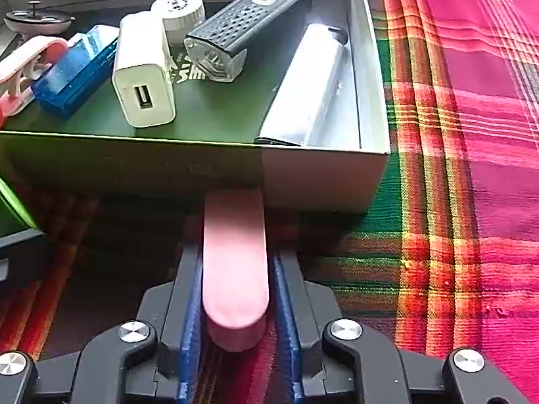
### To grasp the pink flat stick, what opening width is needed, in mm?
17 millimetres

